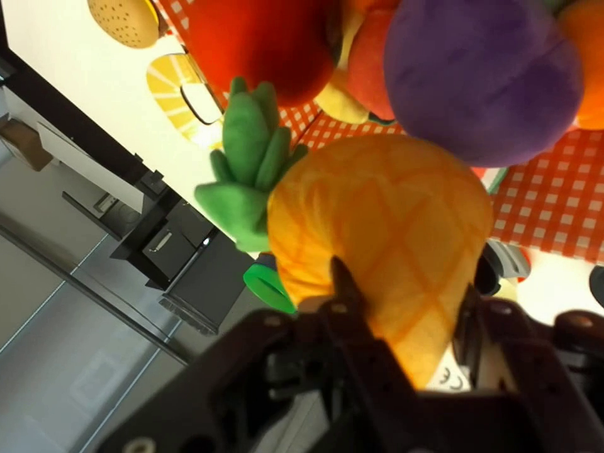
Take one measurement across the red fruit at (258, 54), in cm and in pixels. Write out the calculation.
Physical size ~ 7.2 cm
Endpoints: (191, 54), (339, 54)
Apparent size = 339 - 191 = 148 px
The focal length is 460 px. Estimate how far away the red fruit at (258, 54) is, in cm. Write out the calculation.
Depth = focal length * physical size / apparent size = 460 * 7.2 / 148 = 22.4 cm
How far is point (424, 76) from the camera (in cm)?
16.1
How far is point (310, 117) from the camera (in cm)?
37.6
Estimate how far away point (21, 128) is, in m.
2.303
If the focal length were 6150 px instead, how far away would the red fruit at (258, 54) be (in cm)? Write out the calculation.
Depth = focal length * physical size / apparent size = 6150 * 7.2 / 148 = 299.2 cm
